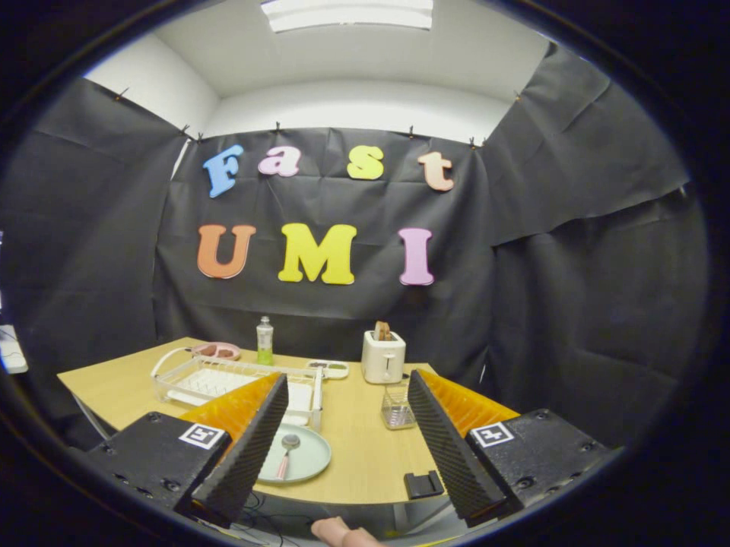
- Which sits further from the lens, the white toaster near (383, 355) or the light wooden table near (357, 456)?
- The white toaster, I'd say.
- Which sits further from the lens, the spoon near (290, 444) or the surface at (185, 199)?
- The surface at (185, 199), I'd say.
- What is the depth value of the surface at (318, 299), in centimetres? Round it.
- Approximately 110 cm.
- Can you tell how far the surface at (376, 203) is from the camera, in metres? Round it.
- The camera is 1.18 m from the surface at (376, 203).
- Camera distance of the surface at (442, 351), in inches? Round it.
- I'd say 43 in.
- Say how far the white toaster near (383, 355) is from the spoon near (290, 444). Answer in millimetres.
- About 459 mm, straight-line.
